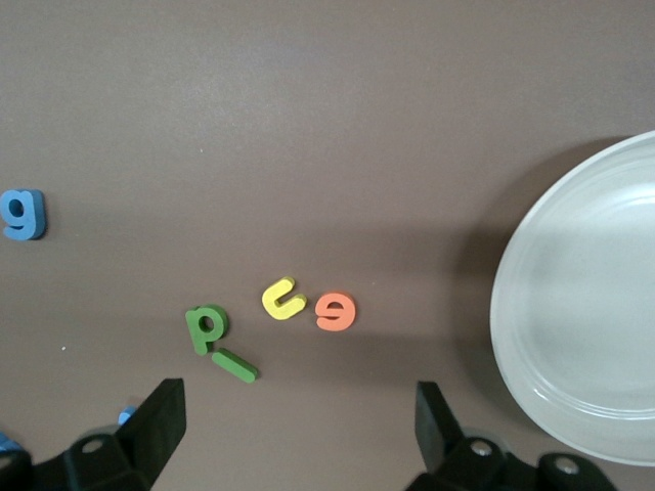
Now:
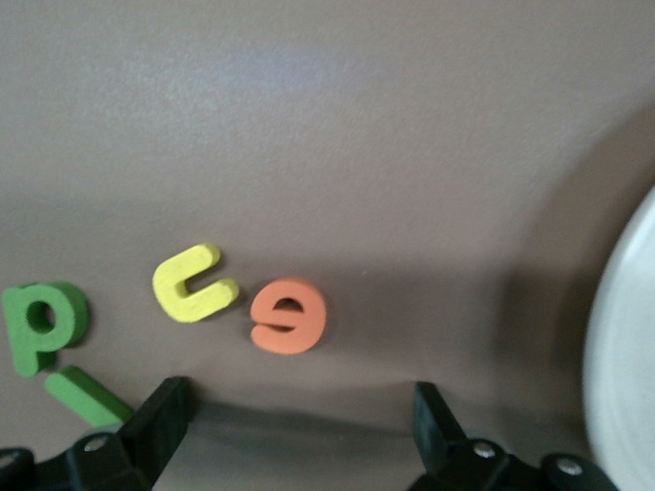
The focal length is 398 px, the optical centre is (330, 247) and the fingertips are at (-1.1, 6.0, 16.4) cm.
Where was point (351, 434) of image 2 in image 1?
[376, 371]
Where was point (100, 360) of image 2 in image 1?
[236, 344]
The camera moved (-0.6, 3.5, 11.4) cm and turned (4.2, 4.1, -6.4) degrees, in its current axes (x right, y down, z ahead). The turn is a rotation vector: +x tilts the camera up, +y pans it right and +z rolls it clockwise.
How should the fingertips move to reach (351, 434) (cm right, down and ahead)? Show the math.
Match in image 1: (376, 371)
Lens distortion: small
Corrected for the turn = (376, 371) rotated by (-4.2, -4.1, 6.4) degrees = (332, 406)
Parallax in y = 406 - 434 = -28 px
Pixels from centre = 406 - 247 = 159 px
Depth = (focal length * move down - pixels from centre * move ahead) / parallax = (398 * 3.5 - 159 * 11.4) / (-28) = (1393 - 1812.6) / (-28) = -419.6 / (-28) = 15.0 cm
Right of the camera = (x - centre x) * depth / focal length = (351 - 330) * 15.0 / 398 = 0.8 cm
Down from the camera = (y - centre y) * depth / focal length = (434 - 247) * 15.0 / 398 = 7.0 cm
Offset = (right, down, depth) - fingertips = (0.8, 7.0, 15.0) - (-1.1, 6.0, 16.4) = (1.9, 1.0, -1.4) cm
Would closing now pinch that exact spot? maybe
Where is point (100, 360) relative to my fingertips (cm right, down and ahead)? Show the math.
Match in image 1: (236, 344)
Lens distortion: small
Corrected for the turn = (236, 344) rotated by (-4.2, -4.1, 6.4) degrees = (191, 365)
Parallax in x = 191 - 100 = 91 px
Pixels from centre = 191 - 330 = -139 px
Depth = (focal length * move right - pixels from centre * move ahead) / parallax = (398 * (-0.6) - (-139) * 11.4) / 91 = (-238.8 - (-1584.6)) / 91 = 1345.8 / 91 = 14.8 cm
Right of the camera = (x - centre x) * depth / focal length = (100 - 330) * 14.8 / 398 = -8.6 cm
Down from the camera = (y - centre y) * depth / focal length = (360 - 247) * 14.8 / 398 = 4.2 cm
Offset = (right, down, depth) - fingertips = (-8.6, 4.2, 14.8) - (-1.1, 6.0, 16.4) = (-7.5, -1.8, -1.6) cm
Would closing now pinch that exact spot? no
